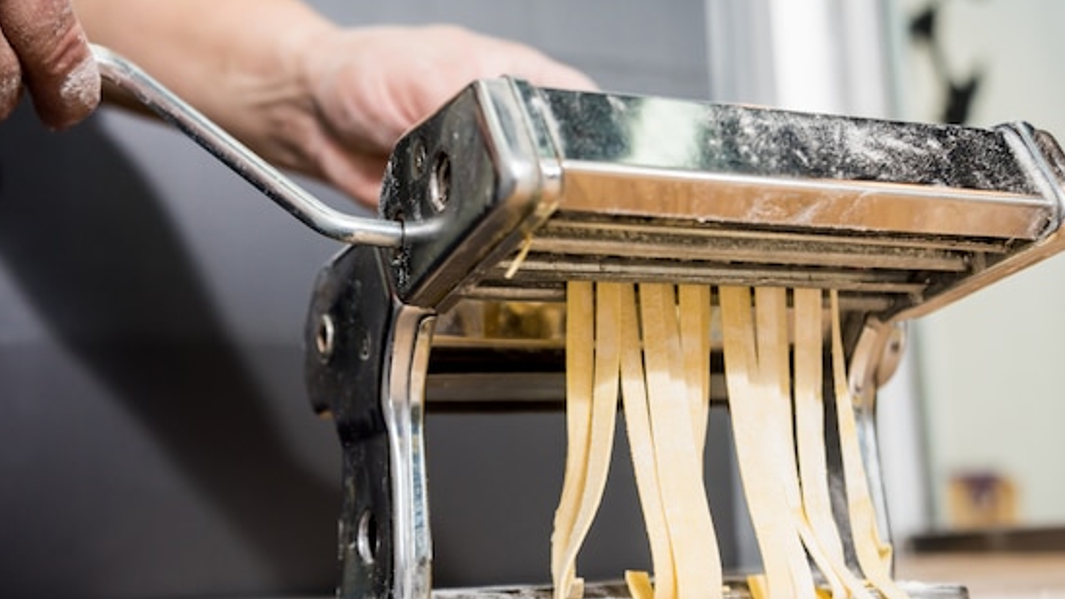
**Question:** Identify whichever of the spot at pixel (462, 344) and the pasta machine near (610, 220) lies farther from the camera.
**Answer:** The spot at pixel (462, 344), I'd say.

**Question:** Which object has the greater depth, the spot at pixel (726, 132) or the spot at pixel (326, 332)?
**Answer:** The spot at pixel (326, 332), it's more distant.

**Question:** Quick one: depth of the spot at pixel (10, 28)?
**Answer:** Its depth is about 616 millimeters.

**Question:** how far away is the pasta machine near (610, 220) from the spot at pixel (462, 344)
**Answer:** Straight line: 95 millimeters.

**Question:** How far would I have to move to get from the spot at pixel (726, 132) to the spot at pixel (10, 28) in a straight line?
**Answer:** 235 millimeters

